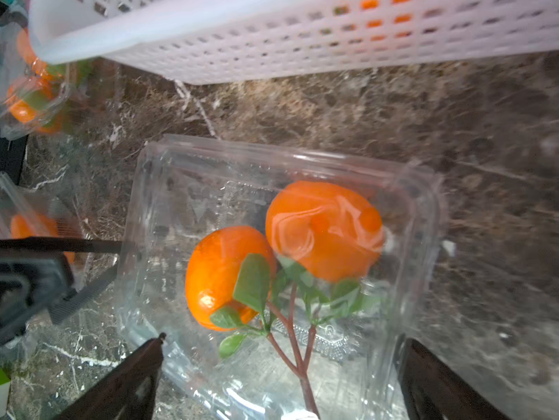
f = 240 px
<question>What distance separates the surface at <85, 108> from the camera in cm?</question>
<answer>33</answer>
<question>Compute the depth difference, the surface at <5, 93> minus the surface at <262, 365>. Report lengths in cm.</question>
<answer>8</answer>
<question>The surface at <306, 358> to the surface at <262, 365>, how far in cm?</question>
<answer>4</answer>
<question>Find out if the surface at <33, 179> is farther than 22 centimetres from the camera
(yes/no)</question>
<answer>yes</answer>
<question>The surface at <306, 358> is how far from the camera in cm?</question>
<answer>16</answer>
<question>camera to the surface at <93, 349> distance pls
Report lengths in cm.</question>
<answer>28</answer>
